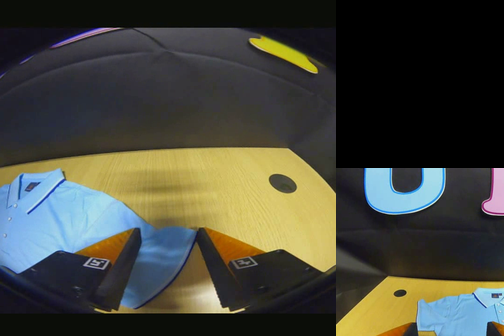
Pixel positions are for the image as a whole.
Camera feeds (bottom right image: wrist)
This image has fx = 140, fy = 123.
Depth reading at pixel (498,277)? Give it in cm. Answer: 46.9 cm
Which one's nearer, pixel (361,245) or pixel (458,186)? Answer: Pixel (458,186)
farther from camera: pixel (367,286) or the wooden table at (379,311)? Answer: Pixel (367,286)
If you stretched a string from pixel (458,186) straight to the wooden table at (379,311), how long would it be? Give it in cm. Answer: 50.6 cm
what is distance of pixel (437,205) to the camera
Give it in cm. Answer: 40.5 cm
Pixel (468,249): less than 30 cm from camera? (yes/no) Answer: No
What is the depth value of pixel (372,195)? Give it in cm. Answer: 43.9 cm
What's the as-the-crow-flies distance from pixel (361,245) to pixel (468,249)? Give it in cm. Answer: 42.6 cm
